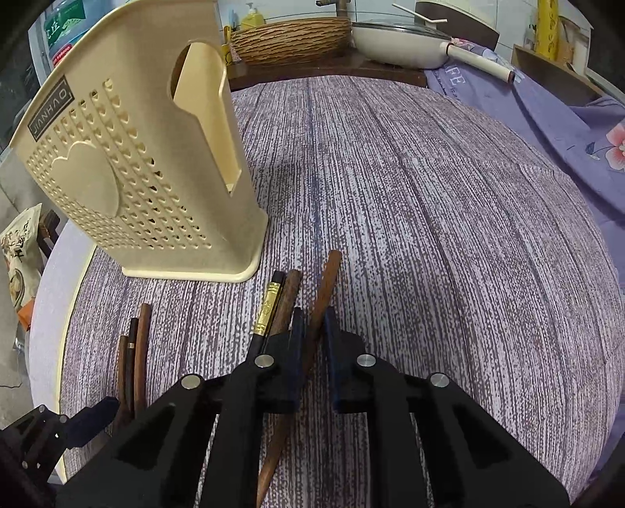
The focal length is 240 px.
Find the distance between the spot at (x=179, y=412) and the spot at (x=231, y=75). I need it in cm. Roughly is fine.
In the real scene, the spot at (x=179, y=412) and the spot at (x=231, y=75) are separated by 82 cm, point to point.
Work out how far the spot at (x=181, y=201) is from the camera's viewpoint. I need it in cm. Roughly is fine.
The depth of the spot at (x=181, y=201) is 9 cm.
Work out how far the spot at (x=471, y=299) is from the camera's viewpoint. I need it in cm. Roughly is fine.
The spot at (x=471, y=299) has a depth from the camera of 12 cm.
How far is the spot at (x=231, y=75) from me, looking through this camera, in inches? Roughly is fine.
Seen from the camera, the spot at (x=231, y=75) lies at a depth of 22 in.
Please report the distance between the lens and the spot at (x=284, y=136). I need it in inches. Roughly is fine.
From the viewpoint of this photo, the spot at (x=284, y=136) is 10 in away.
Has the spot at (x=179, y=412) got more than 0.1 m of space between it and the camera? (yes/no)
No.
